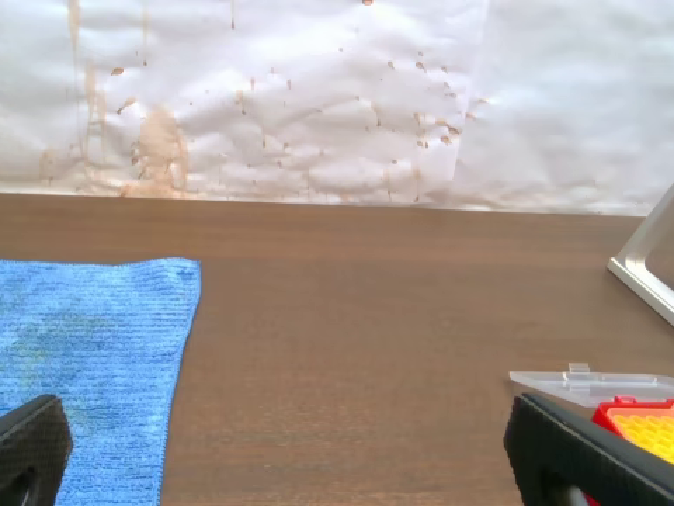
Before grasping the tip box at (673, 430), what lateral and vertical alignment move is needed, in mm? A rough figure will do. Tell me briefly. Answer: You'd go 208 millimeters to the right and 121 millimeters down.
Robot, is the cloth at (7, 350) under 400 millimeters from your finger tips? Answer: Yes.
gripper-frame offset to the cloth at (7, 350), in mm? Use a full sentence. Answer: You'd move 216 millimeters to the left, 144 millimeters down and 189 millimeters forward.
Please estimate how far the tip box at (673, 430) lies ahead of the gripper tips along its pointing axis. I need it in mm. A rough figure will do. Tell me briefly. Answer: Estimated 120 millimeters.
